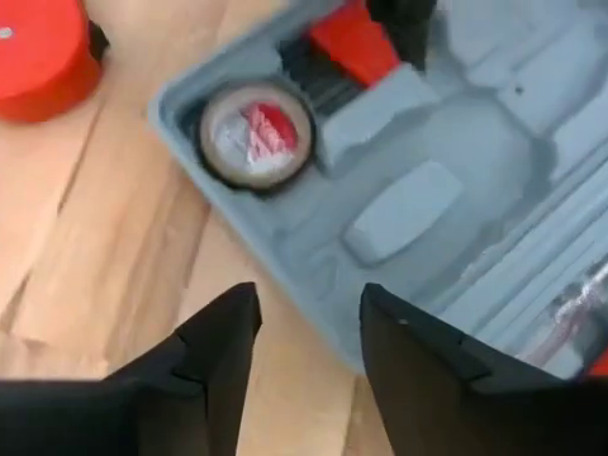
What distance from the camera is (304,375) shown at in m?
0.154

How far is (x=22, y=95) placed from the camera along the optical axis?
0.146 metres

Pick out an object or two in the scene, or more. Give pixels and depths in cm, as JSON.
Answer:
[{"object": "round tape measure", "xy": [253, 133], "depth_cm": 15.5}]

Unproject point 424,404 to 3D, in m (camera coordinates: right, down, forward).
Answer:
(0.021, 0.030, 0.072)

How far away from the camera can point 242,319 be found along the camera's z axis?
0.083 metres

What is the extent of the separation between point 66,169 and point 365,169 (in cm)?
12.3

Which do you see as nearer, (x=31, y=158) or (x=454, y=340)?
(x=454, y=340)

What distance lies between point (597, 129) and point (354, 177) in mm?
103

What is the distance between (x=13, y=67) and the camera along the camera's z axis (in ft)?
0.482

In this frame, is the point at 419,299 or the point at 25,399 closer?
the point at 25,399

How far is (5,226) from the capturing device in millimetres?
154

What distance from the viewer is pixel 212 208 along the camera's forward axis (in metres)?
0.166

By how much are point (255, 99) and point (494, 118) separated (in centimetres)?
10.1

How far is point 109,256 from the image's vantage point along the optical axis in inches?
6.14

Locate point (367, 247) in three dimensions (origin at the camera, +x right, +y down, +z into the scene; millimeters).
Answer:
(23, 7, 155)

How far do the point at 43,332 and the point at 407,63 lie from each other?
0.177 metres

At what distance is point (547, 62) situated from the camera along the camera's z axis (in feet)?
0.613

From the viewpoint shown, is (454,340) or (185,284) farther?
(185,284)
